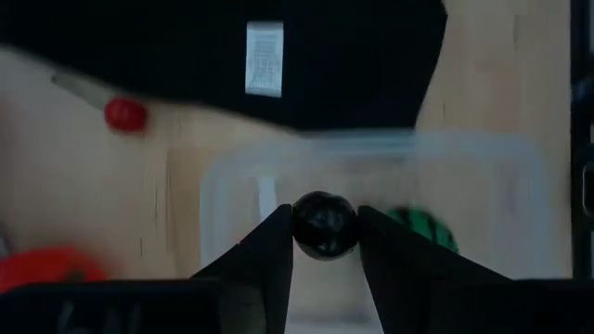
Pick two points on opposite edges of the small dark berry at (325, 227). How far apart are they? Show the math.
True size ≈ 2.3 cm
Opposite edges: (325, 192), (325, 260)
Size in pixels = 260 − 192 = 68 px
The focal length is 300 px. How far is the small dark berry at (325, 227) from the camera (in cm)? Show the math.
Distance = focal length × true size ÷ size in pixels = 300 × 2.3 ÷ 68 = 10.1 cm
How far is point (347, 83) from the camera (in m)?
0.21
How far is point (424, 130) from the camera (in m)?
0.24
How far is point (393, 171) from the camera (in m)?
0.23
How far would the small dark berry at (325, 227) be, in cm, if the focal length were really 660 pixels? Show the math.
Distance = focal length × true size ÷ size in pixels = 660 × 2.3 ÷ 68 = 22.3 cm
